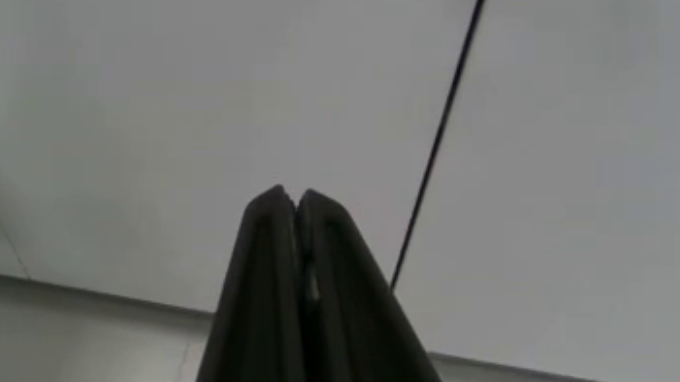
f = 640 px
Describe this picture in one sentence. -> Two black gripper fingers held together point toward smooth, pale grey-white panels separated by a thin dark gap.
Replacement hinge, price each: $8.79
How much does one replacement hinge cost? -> $8.79
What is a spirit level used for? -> It is used to check whether a surface is level or upright.
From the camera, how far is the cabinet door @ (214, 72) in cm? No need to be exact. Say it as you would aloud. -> Forty centimetres
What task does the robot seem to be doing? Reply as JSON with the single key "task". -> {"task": "approaching flat pale panels, perhaps cabinet doors, with the gripper"}
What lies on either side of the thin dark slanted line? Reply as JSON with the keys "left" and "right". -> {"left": "a pale flat panel", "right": "another pale flat panel"}
